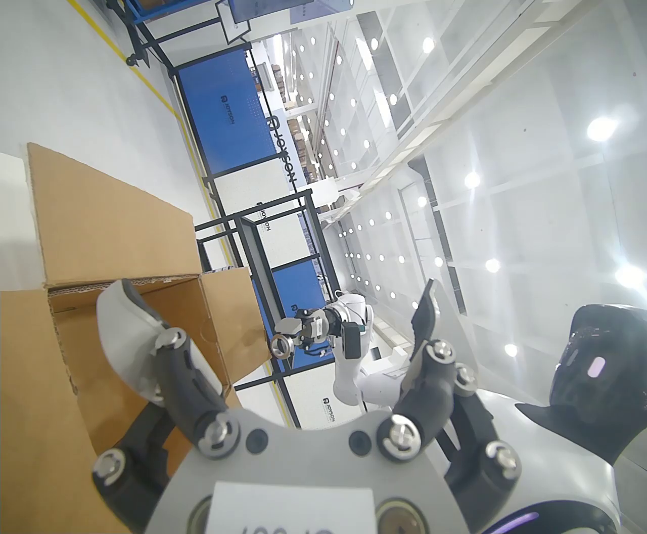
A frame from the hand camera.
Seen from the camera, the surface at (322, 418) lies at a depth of 331.2 cm.
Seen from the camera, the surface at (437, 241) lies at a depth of 561.8 cm.
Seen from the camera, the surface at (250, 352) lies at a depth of 53.3 cm.
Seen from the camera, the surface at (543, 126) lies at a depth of 356.9 cm.
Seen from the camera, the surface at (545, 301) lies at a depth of 391.2 cm.
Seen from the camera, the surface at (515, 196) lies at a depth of 406.2 cm.
